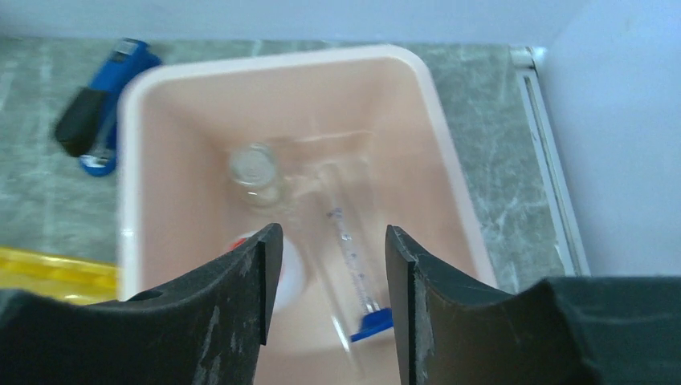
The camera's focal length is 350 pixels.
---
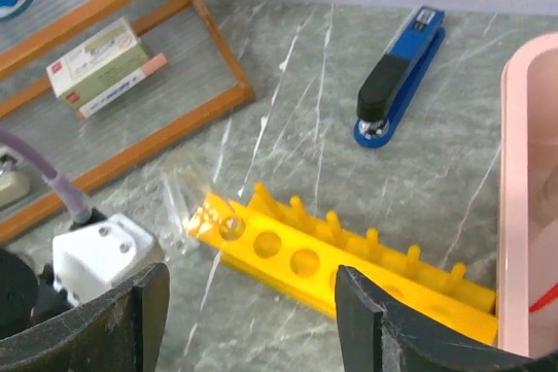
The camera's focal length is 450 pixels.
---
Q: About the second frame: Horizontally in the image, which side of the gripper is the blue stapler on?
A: Right.
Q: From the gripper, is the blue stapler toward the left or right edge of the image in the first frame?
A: Left.
